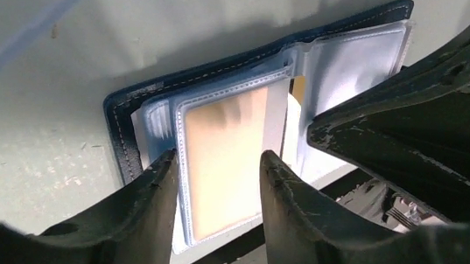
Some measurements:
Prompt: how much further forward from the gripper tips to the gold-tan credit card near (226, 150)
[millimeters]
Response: 12 mm

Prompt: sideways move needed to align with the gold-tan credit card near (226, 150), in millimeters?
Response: Right: 3 mm

